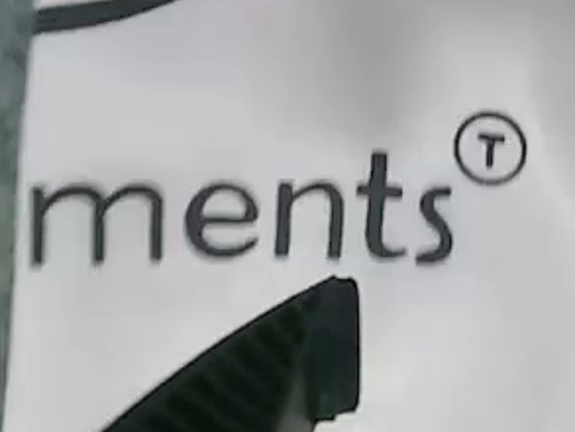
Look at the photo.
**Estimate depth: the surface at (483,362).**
0.160 metres

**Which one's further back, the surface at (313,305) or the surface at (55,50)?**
the surface at (55,50)

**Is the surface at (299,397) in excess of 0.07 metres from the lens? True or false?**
true

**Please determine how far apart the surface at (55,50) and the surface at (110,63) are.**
0.011 metres

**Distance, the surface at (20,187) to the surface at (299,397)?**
0.090 metres

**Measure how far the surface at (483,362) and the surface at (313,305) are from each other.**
0.049 metres

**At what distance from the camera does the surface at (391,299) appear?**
0.161 metres

